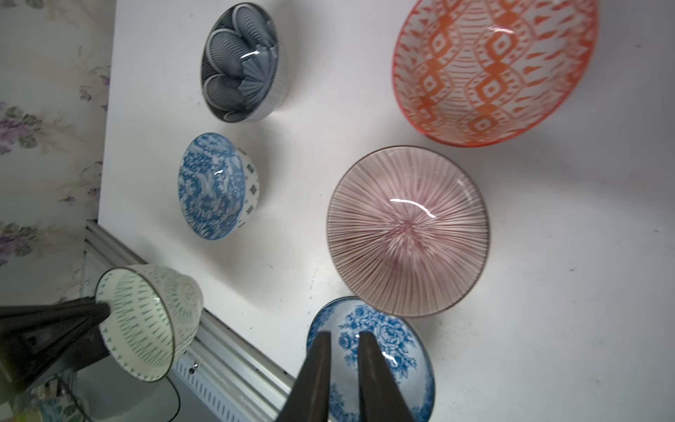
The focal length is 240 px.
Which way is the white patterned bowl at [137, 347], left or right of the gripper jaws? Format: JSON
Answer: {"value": "left"}
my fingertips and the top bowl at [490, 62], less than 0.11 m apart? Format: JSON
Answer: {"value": false}
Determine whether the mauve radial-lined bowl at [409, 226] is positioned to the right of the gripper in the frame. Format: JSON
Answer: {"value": true}
